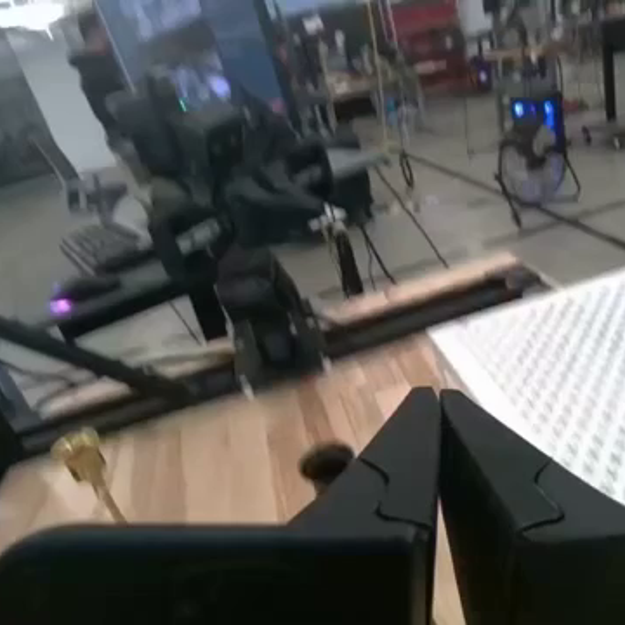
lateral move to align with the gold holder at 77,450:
23.5 centimeters left.
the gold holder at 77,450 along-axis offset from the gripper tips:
25.1 centimeters.
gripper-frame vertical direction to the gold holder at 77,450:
Down.
